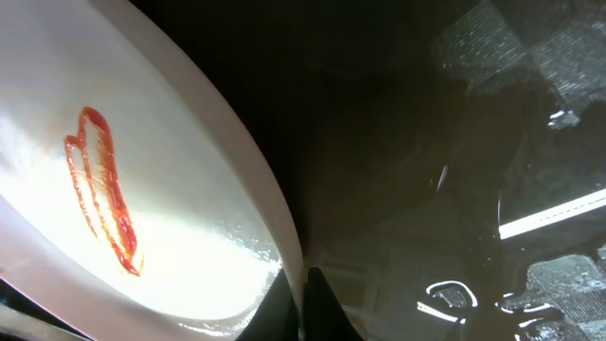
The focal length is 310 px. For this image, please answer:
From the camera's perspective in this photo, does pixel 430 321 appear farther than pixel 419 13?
Yes

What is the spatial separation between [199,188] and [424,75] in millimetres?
76

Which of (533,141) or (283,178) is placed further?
(283,178)

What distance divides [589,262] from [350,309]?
7.5 cm

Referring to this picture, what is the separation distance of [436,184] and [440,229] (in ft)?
0.052

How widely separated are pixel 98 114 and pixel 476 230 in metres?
0.122

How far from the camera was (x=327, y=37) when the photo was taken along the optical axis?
6.8 centimetres

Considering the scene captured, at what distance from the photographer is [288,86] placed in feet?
0.254

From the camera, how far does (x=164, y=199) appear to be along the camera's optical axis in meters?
0.113

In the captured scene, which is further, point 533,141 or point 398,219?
point 398,219

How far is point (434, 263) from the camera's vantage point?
94mm

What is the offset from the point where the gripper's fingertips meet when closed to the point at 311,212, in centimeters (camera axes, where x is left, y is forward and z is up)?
(-0.4, 0.4, 2.1)

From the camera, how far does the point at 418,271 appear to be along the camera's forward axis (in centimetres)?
9.8

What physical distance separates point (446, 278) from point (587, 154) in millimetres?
51

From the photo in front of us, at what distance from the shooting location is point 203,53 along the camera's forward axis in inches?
3.14

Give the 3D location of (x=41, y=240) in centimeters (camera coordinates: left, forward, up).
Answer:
(13.4, 15.8, -3.7)

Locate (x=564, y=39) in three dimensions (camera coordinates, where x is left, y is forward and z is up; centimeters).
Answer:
(-4.8, 5.5, 2.4)

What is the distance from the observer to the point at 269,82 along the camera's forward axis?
79 mm

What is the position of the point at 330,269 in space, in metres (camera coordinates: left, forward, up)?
(-0.011, 0.111, -0.036)

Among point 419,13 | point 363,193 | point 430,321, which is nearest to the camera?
point 419,13

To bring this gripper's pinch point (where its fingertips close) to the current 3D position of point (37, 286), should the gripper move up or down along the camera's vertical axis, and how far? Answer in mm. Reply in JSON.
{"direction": "down", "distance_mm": 26}

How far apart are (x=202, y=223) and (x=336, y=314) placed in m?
0.065

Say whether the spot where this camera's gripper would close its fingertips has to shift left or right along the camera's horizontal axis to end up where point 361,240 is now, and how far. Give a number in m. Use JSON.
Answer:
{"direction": "right", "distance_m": 0.020}

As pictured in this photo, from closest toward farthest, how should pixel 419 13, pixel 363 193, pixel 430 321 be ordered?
pixel 419 13 < pixel 363 193 < pixel 430 321

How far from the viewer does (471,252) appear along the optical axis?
0.087 m

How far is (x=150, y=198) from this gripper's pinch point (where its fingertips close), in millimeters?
65

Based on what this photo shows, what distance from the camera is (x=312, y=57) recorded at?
2.82 inches
